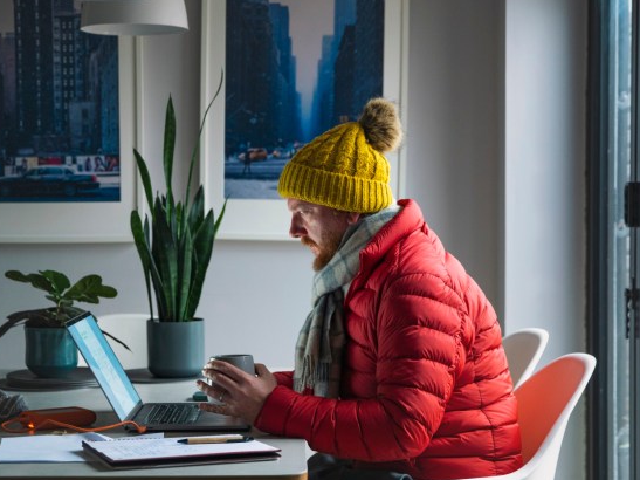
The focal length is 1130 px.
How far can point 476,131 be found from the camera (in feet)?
12.5

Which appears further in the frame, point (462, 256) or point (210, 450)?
point (462, 256)

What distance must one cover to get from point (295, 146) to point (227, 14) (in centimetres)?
49

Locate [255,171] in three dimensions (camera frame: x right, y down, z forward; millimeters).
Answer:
(-215, -228, 3772)

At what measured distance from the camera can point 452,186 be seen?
12.5ft

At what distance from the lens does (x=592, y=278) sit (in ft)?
11.6

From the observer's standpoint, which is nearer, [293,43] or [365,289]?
[365,289]

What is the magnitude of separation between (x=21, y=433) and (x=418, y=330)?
78 centimetres

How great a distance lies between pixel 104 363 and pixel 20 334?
1635 mm

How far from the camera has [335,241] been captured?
2535mm

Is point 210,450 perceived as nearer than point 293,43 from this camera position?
Yes

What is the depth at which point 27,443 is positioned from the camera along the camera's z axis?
201cm

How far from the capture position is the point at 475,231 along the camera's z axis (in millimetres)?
3814

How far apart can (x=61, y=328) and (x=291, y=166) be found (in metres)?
0.70

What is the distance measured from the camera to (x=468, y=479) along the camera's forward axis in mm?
2262

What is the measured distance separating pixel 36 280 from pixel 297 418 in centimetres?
88

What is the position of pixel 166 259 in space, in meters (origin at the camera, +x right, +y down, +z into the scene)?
(-0.38, 0.05, 2.79)

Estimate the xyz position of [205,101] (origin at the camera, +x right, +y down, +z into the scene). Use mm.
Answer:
(-379, -458, 3737)

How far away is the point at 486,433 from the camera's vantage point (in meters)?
2.34

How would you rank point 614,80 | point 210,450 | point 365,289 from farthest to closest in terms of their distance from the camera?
point 614,80 → point 365,289 → point 210,450

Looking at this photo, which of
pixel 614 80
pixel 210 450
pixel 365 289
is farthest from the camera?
pixel 614 80

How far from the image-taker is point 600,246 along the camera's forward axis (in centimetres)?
350

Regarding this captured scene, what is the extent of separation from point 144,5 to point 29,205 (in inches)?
47.0
